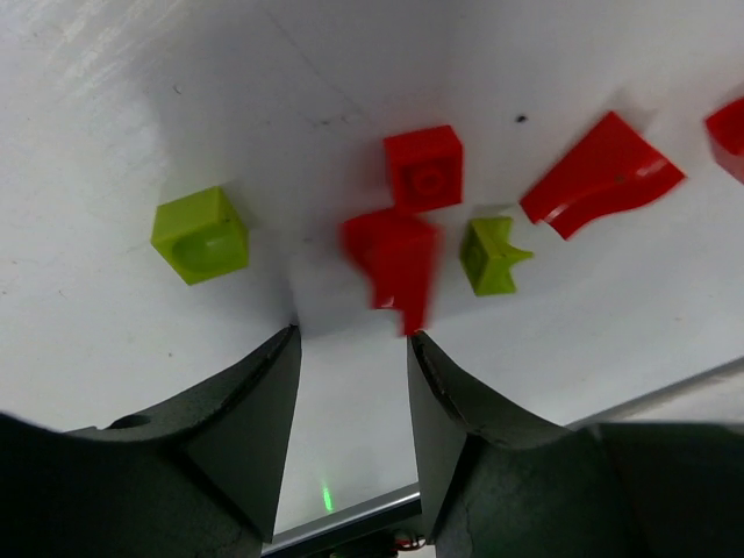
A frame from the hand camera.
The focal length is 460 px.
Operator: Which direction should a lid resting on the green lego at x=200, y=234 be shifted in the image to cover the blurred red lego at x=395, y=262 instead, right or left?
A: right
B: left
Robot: A: right
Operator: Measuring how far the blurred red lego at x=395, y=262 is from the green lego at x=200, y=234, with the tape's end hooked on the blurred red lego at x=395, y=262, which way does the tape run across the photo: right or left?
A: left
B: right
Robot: A: left
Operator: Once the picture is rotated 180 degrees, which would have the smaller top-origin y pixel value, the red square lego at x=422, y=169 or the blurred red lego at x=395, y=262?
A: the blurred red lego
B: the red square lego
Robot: A: the blurred red lego
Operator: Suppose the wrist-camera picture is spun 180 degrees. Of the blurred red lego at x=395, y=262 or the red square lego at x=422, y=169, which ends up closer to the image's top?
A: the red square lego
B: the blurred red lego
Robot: B: the blurred red lego
